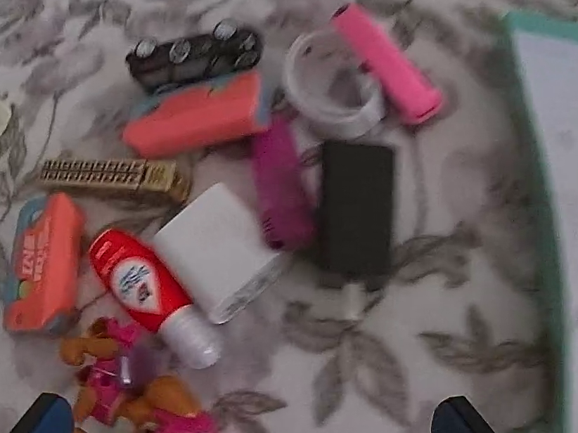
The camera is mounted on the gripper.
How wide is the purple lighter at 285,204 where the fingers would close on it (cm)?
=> 1.9 cm
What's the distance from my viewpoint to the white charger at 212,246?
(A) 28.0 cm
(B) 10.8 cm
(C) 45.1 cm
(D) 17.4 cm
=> (D) 17.4 cm
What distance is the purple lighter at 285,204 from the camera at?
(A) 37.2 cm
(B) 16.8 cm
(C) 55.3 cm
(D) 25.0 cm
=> (B) 16.8 cm
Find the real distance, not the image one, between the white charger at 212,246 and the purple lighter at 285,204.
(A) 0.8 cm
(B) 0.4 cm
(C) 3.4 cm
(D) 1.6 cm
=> (C) 3.4 cm
